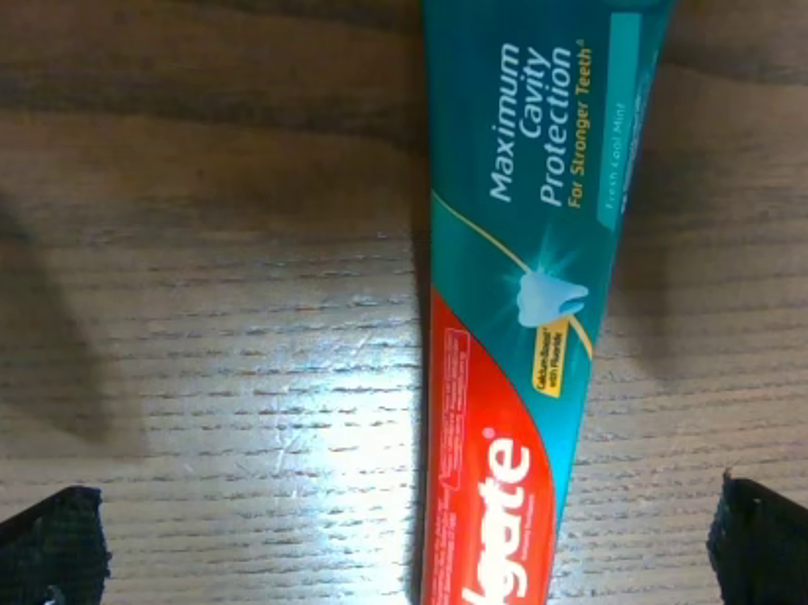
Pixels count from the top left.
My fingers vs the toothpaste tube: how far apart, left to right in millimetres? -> right by 19 mm
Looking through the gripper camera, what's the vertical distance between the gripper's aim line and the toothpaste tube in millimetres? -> up by 69 mm
